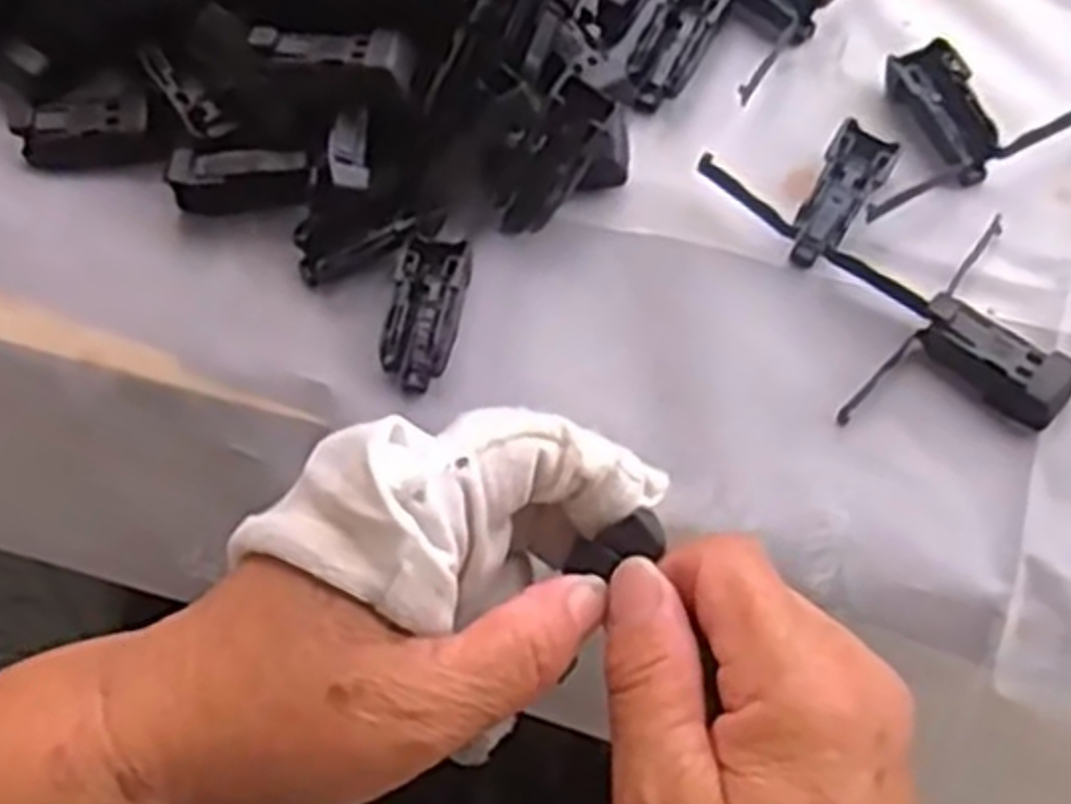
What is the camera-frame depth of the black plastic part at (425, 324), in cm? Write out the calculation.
Opposite edges: (441, 235), (404, 394)
Real size across the line of sight ≈ 5.0 cm
Size in pixels = √((441 − 404)² + (394 − 235)²) = 163 px
Focal length ≈ 1270 px
Distance from the camera = focal length × real size / size in pixels = 1270 × 5.0 / 163 = 39.0 cm
